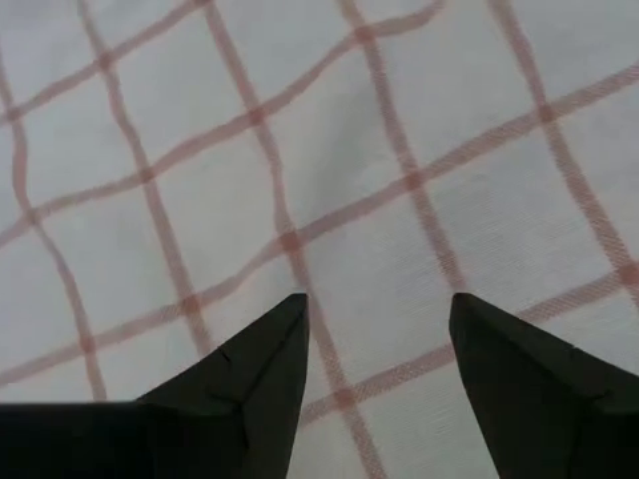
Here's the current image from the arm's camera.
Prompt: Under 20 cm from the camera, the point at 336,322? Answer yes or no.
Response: Yes.

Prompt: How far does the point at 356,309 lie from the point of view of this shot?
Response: 16.5 cm.

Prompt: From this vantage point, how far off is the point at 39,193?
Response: 21.1 cm.

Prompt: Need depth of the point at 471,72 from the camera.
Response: 16.5 cm.

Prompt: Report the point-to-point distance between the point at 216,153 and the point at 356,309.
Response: 9.0 cm.

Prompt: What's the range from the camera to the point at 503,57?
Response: 16.2 cm.

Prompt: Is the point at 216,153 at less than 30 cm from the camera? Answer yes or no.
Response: Yes.

